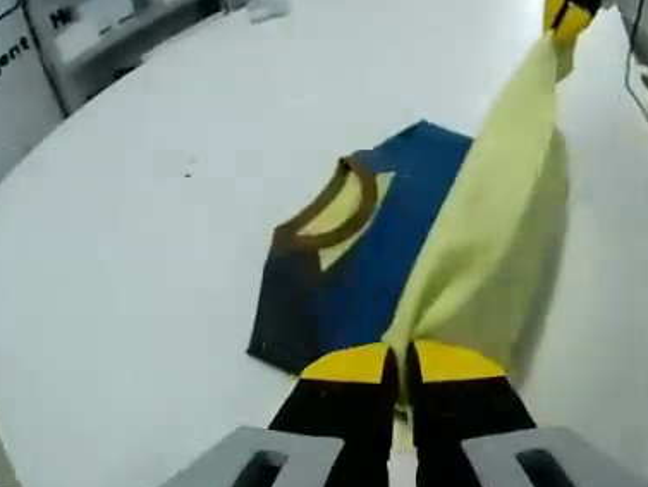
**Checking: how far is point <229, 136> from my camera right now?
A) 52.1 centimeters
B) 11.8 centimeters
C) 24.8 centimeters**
A) 52.1 centimeters

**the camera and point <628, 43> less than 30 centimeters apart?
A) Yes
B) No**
B) No

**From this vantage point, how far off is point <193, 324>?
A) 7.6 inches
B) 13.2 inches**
B) 13.2 inches

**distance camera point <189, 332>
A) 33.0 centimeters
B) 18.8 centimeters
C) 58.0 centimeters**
A) 33.0 centimeters

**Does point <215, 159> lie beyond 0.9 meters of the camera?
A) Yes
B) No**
B) No

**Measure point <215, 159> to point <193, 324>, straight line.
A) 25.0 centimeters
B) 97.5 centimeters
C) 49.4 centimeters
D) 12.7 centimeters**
A) 25.0 centimeters

